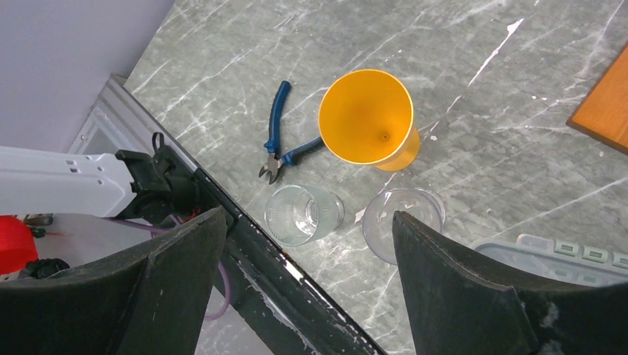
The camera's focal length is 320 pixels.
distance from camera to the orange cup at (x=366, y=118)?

approx. 35.2 centimetres

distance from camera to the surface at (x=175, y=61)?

approx. 57.1 centimetres

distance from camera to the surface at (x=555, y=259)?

approx. 26.4 centimetres

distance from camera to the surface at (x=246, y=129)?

approx. 51.1 centimetres

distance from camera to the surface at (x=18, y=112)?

approx. 54.4 centimetres

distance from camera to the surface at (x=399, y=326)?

approx. 41.4 centimetres

